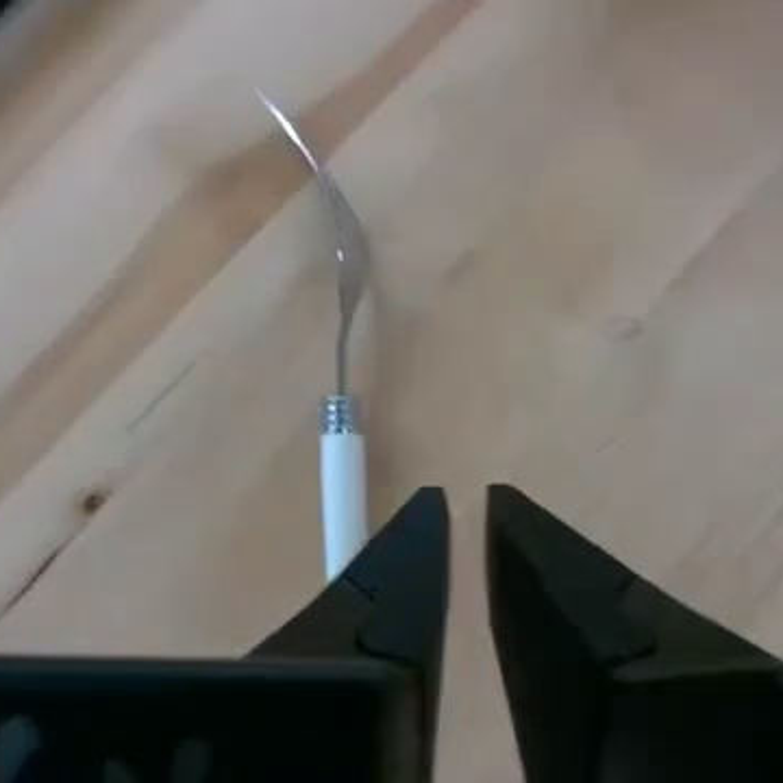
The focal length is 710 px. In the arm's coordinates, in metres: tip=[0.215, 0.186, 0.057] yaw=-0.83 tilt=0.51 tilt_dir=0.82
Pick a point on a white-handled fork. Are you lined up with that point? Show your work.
White-handled fork: at (342, 370)
Spot straight below the gripper: (463, 517)
Offset right in the picture ~ -0.031 m
Offset up in the picture ~ 0.037 m
Picture right, in the arm's axes = (cos(yaw), sin(yaw)) = (cos(-0.83), sin(-0.83)) = (0.675, -0.738)
Picture up, in the arm's axes = (-sin(yaw), cos(yaw)) = (0.738, 0.675)
Move = offset right * picture right + offset up * picture up = -0.031 * (0.675, -0.738) + 0.037 * (0.738, 0.675) = (0.006, 0.048) m
New position = tip + move = (0.215, 0.186) + (0.006, 0.048) = (0.221, 0.234) m
Distance to move = sqrt(0.006**2 + 0.048**2) = 0.048 m
Lined up (within 0.02 m)? 0.048 >= 0.02, so no
